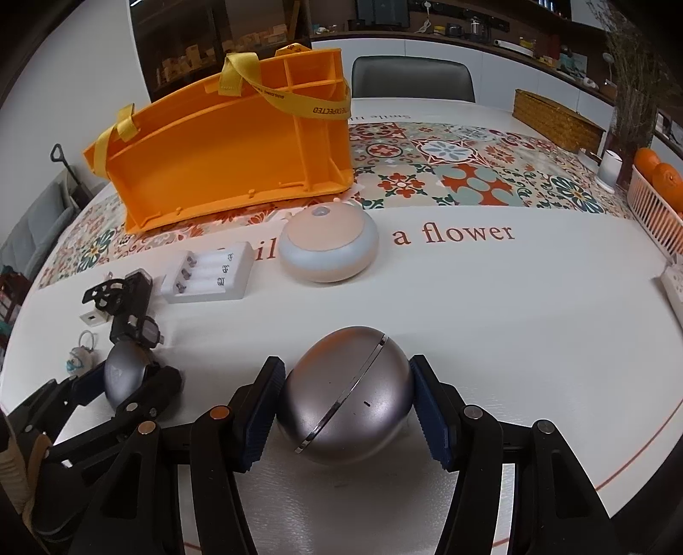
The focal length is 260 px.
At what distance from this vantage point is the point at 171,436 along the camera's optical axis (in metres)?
0.062

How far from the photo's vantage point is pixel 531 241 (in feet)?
0.638

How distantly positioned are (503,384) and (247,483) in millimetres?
153

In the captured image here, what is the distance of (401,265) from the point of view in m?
0.187

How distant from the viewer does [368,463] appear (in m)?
0.111

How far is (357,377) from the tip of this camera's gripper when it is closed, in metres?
0.036

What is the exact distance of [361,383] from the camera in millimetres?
92

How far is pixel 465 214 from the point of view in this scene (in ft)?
0.722

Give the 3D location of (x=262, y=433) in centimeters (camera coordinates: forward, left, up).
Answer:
(7.9, 2.9, -4.8)

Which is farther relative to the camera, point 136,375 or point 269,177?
point 269,177

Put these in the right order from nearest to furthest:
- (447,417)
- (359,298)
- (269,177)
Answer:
(447,417) < (359,298) < (269,177)

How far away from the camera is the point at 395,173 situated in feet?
0.899

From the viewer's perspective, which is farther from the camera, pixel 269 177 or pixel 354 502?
pixel 269 177

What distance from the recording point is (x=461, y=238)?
0.201m

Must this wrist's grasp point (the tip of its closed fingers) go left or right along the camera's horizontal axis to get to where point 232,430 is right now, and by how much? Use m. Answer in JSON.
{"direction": "left", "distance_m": 0.036}

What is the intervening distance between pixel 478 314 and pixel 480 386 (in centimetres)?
4.9

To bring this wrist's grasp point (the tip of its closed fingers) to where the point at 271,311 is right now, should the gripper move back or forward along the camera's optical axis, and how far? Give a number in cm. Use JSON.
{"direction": "forward", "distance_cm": 4.3}

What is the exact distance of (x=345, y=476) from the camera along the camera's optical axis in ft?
0.355

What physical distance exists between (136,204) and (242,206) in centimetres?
14.8

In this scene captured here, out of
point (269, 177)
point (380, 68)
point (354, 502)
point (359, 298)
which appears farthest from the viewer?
point (380, 68)

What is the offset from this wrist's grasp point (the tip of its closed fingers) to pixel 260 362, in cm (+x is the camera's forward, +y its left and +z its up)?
(2.1, 5.3, -0.5)

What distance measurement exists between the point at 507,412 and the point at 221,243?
259 millimetres

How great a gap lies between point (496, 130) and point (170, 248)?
595 millimetres

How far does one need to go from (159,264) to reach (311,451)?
0.784 ft

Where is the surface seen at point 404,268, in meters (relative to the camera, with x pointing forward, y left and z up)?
(0.185, -0.042, 0.019)

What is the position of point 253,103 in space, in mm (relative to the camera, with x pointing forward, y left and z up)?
(161, 74, 153)

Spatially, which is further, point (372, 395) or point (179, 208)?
point (179, 208)
